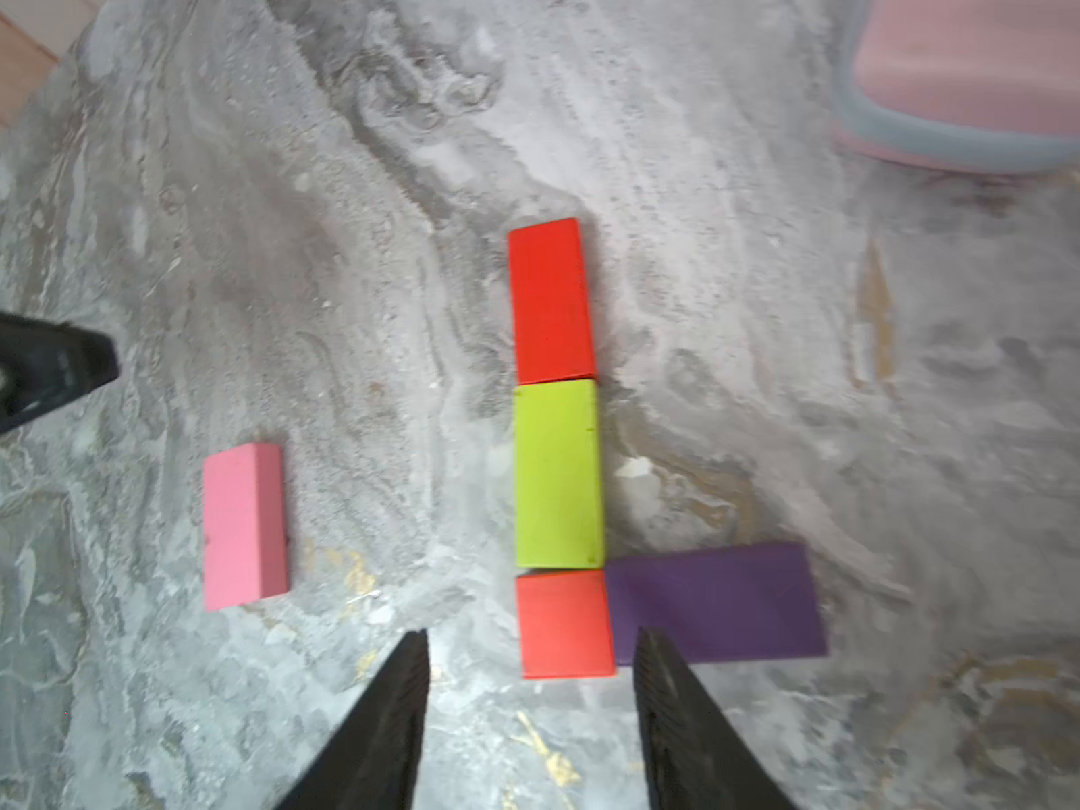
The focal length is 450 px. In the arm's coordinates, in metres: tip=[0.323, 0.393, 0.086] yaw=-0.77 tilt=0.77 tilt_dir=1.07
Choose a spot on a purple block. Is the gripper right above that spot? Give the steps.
Purple block: at (730, 603)
Spot straight below the gripper: (582, 615)
Offset right in the image ~ 0.045 m
Offset up in the image ~ 0.005 m
Image right, in the arm's axes = (cos(yaw), sin(yaw)) = (cos(-0.77), sin(-0.77)) = (0.718, -0.696)
Image up, in the arm's axes = (-sin(yaw), cos(yaw)) = (0.696, 0.718)
Move = offset right * image right + offset up * image up = 0.045 * (0.718, -0.696) + 0.005 * (0.696, 0.718) = (0.036, -0.028) m
Target = tip + move = (0.323, 0.393) + (0.036, -0.028) = (0.359, 0.365) m
Length of the move = sqrt(0.036**2 + (-0.028)**2) = 0.046 m
Lined up (within 0.02 m)? 0.046 >= 0.02, so no
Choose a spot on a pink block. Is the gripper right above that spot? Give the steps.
Pink block: at (244, 527)
Spot straight below the gripper: (582, 615)
Offset right in the image ~ -0.139 m
Offset up in the image ~ 0.025 m
Image right, in the arm's axes = (cos(yaw), sin(yaw)) = (cos(-0.77), sin(-0.77)) = (0.718, -0.696)
Image up, in the arm's axes = (-sin(yaw), cos(yaw)) = (0.696, 0.718)
Move = offset right * image right + offset up * image up = -0.139 * (0.718, -0.696) + 0.025 * (0.696, 0.718) = (-0.082, 0.115) m
Target = tip + move = (0.323, 0.393) + (-0.082, 0.115) = (0.241, 0.508) m
Length of the move = sqrt((-0.082)**2 + 0.115**2) = 0.141 m
Lined up (within 0.02 m)? 0.141 >= 0.02, so no
